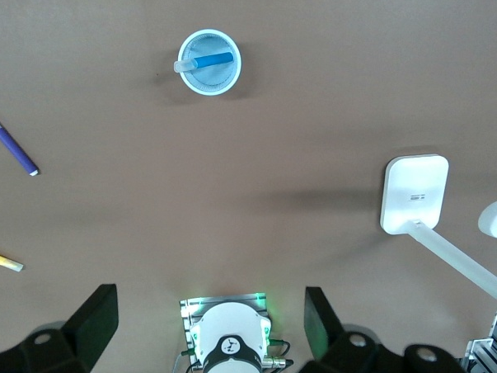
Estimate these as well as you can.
left/right shift for the blue cup near <210, 62> (centimetres) ... left 2.4
fingertips to the blue cup near <210, 62> along approach axis (centimetres) ... 35.1
the blue cup near <210, 62> vert. offset from the gripper's centerline, wrist cam (centimetres) ... up 19.8
